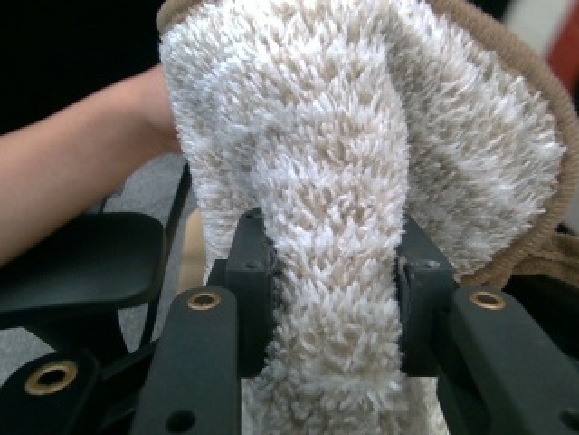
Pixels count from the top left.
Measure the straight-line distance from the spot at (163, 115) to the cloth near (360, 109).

185 mm or so.

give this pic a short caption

robot gripper up close at work

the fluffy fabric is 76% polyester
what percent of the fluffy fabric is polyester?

the fluffy fabric is 76% polyester.

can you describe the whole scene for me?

a black gripper is clamped on a shaggy beige and white cloth with a brown edge, which fills most of the view. someone's bare arm reaches in from the left, with their hand hidden behind the cloth. there's what looks like a black chair armrest at the left and a grey floor behind it.

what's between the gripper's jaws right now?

a fluffy beige and white cloth

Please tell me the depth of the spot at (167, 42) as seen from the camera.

Estimated at 89 mm.

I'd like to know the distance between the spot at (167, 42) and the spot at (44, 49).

Approximately 1168 mm.

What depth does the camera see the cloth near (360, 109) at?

Approximately 78 mm.

